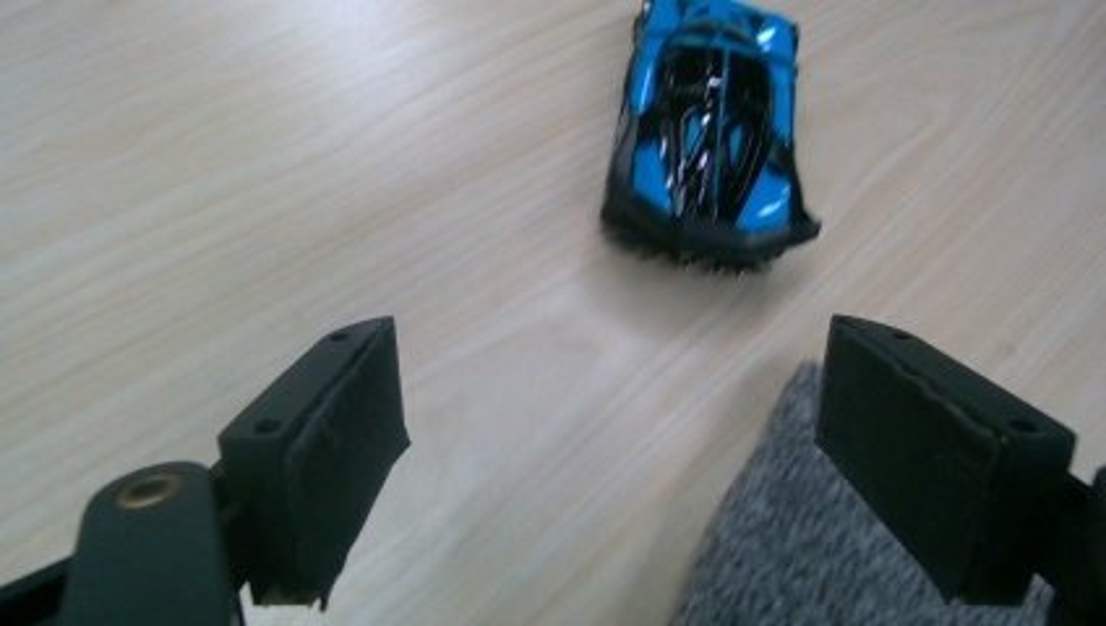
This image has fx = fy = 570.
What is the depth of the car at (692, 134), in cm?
20.8
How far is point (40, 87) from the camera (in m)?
0.214
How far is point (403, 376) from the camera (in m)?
0.176
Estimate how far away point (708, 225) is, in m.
0.174
